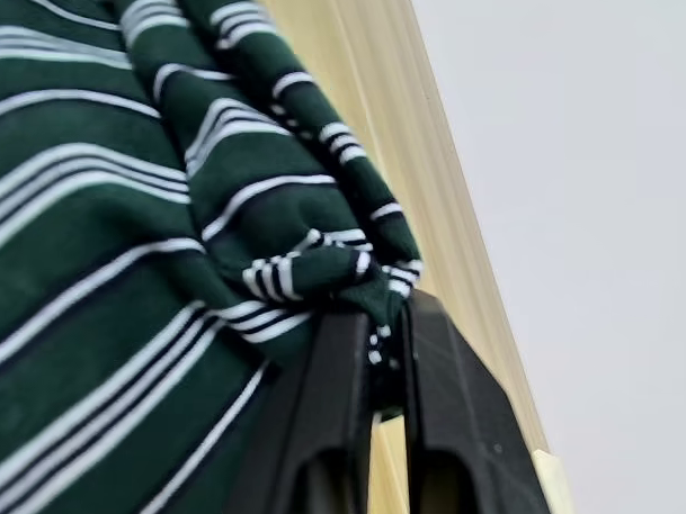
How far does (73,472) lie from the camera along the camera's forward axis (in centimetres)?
8.5

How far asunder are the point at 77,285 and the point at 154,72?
0.066 meters

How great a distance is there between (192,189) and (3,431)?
0.075 meters

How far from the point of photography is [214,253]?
91mm

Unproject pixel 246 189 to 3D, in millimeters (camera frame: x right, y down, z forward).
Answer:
(-25, -18, 92)

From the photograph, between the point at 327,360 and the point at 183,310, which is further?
the point at 183,310

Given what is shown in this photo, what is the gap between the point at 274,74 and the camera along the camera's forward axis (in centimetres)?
9.6

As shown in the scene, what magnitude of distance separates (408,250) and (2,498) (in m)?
0.114

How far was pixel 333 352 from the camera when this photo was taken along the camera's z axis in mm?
65

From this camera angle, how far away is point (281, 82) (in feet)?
0.313

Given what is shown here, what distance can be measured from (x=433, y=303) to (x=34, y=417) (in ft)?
0.334

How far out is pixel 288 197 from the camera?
89mm

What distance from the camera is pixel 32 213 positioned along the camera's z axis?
7.8 centimetres

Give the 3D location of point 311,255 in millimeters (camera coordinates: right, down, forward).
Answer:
(-7, 0, 80)

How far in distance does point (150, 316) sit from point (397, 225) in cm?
6.6

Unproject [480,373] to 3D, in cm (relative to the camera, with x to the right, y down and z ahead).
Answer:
(2.6, 2.2, 6.2)

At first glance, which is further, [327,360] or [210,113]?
[210,113]

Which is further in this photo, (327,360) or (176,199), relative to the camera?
(176,199)

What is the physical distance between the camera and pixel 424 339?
0.218ft

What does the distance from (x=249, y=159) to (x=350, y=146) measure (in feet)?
0.090

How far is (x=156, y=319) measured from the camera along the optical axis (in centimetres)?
8.5
